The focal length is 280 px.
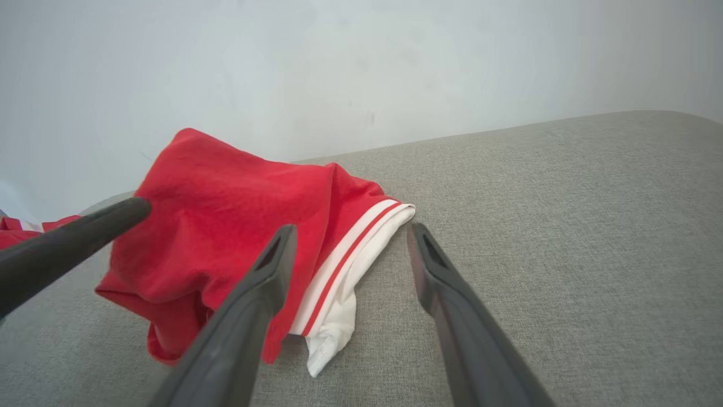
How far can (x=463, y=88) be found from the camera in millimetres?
483

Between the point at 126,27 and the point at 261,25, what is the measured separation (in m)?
0.26

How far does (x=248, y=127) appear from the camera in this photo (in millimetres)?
565

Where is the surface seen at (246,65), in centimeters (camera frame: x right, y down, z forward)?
(-20.9, -24.8, 49.9)

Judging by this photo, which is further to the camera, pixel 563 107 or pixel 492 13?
pixel 563 107

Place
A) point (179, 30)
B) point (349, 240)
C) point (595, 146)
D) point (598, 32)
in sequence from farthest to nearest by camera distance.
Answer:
point (179, 30), point (598, 32), point (595, 146), point (349, 240)

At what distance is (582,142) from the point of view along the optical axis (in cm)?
29.9

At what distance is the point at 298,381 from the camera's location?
159 mm

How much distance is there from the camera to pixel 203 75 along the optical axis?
0.52 meters

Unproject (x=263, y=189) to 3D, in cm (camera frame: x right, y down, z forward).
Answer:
(-5.9, -0.7, 16.6)

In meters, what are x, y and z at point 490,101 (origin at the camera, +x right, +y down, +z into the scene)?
(0.230, -0.178, 0.490)

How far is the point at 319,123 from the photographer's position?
54.6 centimetres

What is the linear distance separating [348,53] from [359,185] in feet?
1.12

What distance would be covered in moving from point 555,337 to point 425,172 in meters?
0.19

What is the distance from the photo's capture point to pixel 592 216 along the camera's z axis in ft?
0.67

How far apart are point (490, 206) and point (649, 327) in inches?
4.86

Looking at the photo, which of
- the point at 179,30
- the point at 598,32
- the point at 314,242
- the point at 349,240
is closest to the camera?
the point at 314,242

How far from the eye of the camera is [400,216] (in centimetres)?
22.2

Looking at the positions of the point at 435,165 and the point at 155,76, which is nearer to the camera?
the point at 435,165

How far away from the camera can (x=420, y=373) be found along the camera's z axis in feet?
0.49

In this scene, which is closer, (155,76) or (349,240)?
(349,240)

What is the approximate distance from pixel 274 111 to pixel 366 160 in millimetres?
277

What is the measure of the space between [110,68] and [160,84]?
0.351 feet
